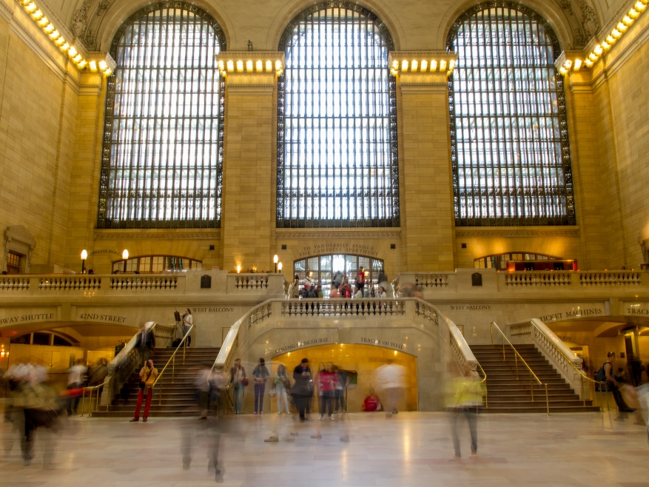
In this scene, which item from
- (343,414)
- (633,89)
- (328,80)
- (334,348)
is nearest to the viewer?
(343,414)

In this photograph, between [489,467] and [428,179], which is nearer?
[489,467]

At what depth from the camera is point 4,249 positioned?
24.7 meters

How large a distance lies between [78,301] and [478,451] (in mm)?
16286

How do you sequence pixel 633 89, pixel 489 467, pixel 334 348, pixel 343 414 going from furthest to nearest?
pixel 633 89 → pixel 334 348 → pixel 343 414 → pixel 489 467

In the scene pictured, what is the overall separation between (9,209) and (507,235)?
902 inches

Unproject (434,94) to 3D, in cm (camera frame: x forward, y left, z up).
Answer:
(3048, -570, 770)

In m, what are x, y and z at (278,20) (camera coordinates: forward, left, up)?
(31.41, 2.41, 11.78)

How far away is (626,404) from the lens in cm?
1353

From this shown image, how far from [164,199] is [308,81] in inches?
388

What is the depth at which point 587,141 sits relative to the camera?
30.5m

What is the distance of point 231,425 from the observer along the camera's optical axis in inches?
323

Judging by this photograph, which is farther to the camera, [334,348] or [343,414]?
[334,348]

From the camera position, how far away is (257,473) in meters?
7.94

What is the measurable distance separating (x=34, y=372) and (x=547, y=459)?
24.6 ft

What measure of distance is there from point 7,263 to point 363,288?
49.0 ft

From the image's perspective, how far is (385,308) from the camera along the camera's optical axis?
18789 mm

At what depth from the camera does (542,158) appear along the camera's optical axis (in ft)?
102

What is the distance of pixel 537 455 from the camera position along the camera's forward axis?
8.92m

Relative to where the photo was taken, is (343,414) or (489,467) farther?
(343,414)

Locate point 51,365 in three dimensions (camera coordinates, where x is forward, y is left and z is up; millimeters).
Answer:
(26664, 12043, -5373)

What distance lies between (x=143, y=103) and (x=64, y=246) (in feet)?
27.8

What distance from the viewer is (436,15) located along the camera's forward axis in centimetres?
3137
